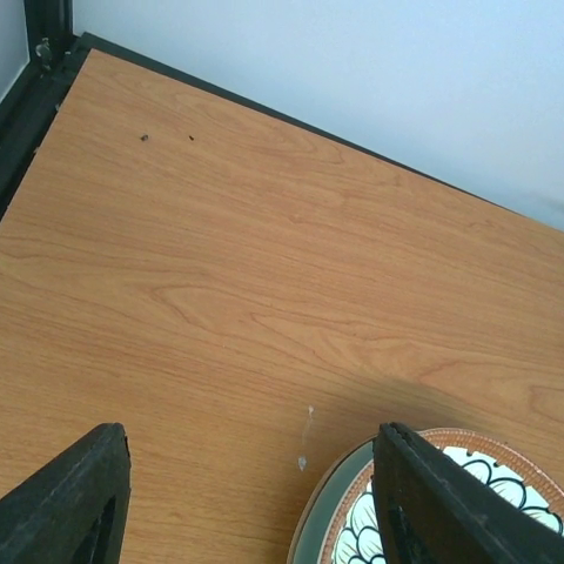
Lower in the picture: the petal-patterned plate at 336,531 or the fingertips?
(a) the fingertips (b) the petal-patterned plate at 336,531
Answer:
(b) the petal-patterned plate at 336,531
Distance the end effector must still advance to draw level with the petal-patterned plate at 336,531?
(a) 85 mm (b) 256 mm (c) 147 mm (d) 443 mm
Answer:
(a) 85 mm
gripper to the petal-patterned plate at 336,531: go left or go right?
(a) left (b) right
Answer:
(b) right
